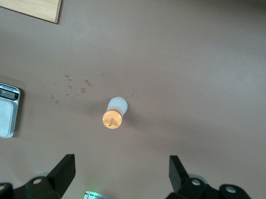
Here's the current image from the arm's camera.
Operator: Tool tip moves 5 inches along its heading. Still short of the bottle located at 114,112 afterwards?
Robot: yes
Operator: left or right to line up w/ the bottle located at 114,112?
Robot: Relative to the gripper, the bottle located at 114,112 is on the left.
